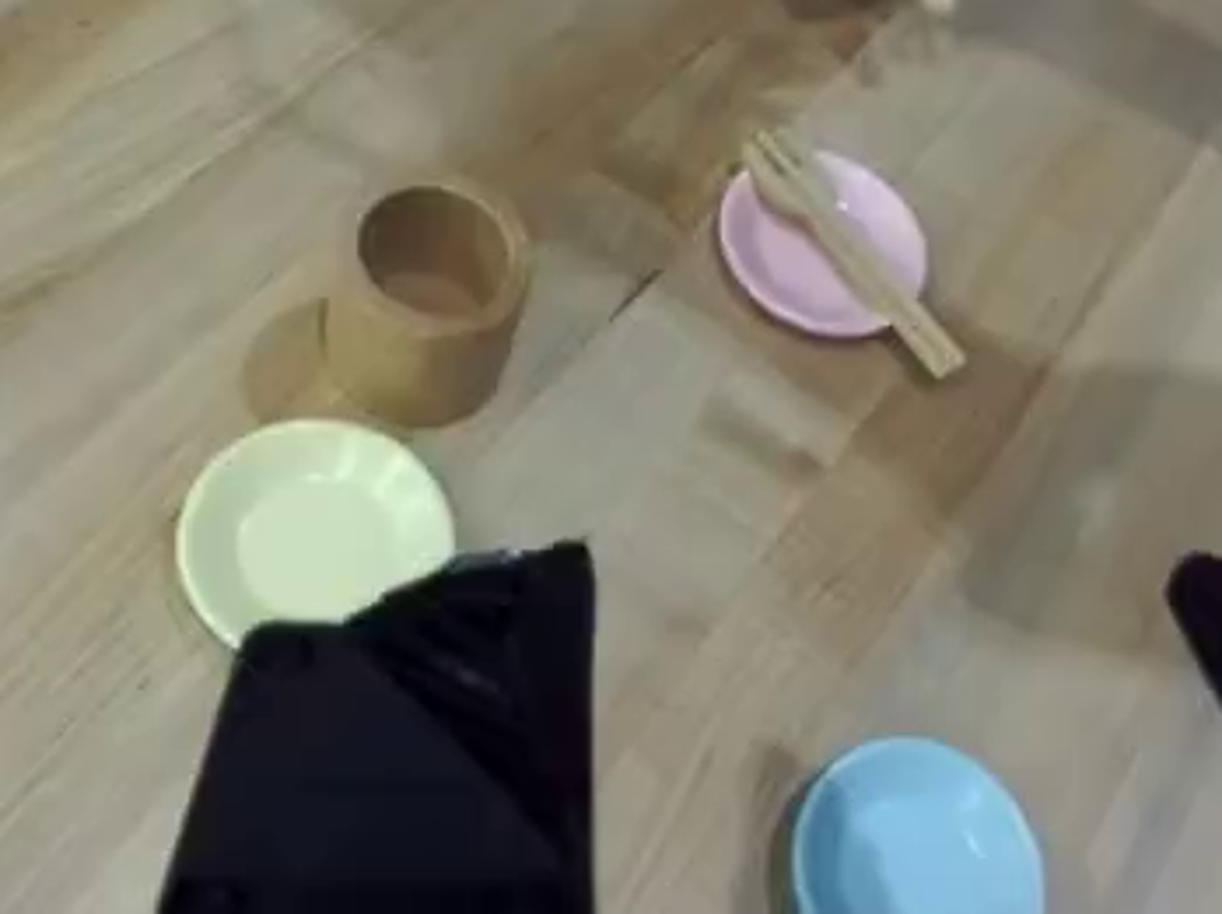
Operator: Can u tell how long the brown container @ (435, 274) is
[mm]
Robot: Tip to tip, the brown container @ (435, 274) measures about 74mm.
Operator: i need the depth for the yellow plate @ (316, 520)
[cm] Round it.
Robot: Seen from the camera, the yellow plate @ (316, 520) lies at a depth of 38cm.
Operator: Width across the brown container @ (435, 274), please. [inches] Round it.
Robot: To fit around the brown container @ (435, 274), the fingers should spread 2in.
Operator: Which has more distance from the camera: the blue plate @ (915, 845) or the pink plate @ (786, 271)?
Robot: When the pink plate @ (786, 271) and the blue plate @ (915, 845) are compared by camera distance, the farther is the pink plate.
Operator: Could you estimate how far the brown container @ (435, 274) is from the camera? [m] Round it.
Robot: The brown container @ (435, 274) appears at a camera distance of 0.41m.
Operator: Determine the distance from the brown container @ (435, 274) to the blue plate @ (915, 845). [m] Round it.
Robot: Straight-line distance, the brown container @ (435, 274) to the blue plate @ (915, 845): 0.23m.
